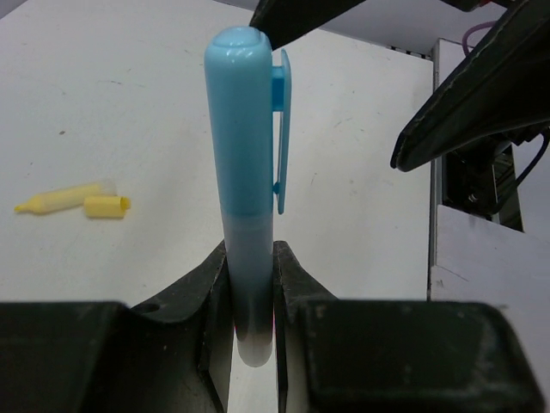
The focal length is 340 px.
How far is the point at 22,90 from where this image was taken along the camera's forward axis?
45.7cm

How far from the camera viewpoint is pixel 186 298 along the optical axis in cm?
8.2

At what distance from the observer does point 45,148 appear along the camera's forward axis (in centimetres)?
41.2

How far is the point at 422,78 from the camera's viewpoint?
1.903 feet

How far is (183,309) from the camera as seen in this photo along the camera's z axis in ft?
0.241

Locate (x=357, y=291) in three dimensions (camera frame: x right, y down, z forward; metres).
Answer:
(0.096, 0.088, 0.365)

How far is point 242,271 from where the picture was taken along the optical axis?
100 mm

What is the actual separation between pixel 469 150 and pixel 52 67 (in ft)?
1.981

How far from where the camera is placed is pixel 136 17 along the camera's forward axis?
574 millimetres

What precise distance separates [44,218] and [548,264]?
0.599 meters

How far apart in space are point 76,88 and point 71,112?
0.048 metres

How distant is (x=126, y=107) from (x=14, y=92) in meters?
0.151

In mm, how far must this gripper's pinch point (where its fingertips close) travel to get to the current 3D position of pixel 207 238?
236

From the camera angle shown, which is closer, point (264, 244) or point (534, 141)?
point (264, 244)

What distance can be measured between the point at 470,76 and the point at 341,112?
450 millimetres

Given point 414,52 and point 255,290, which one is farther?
point 414,52

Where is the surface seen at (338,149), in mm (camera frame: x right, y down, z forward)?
(97, -84, 470)

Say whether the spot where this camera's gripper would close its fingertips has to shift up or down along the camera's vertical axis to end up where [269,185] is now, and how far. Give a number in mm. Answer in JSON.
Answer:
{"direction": "up", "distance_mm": 23}

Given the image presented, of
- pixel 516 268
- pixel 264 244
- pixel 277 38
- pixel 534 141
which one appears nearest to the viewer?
pixel 264 244

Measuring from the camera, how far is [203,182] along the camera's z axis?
0.415m

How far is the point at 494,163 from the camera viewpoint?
0.496 metres

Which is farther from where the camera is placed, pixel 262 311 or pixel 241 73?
pixel 262 311

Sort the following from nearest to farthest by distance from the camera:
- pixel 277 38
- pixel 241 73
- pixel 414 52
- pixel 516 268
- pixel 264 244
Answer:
pixel 241 73 < pixel 264 244 < pixel 277 38 < pixel 516 268 < pixel 414 52

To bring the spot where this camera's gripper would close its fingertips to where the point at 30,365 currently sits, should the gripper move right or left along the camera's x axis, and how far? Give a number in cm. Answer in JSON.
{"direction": "left", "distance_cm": 1.7}

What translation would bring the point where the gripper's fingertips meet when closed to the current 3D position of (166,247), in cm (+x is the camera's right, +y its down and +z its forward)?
(-10.5, 2.4, 21.6)

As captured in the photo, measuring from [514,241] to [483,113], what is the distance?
1.385ft

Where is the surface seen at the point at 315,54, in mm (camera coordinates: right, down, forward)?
(82, -267, 580)
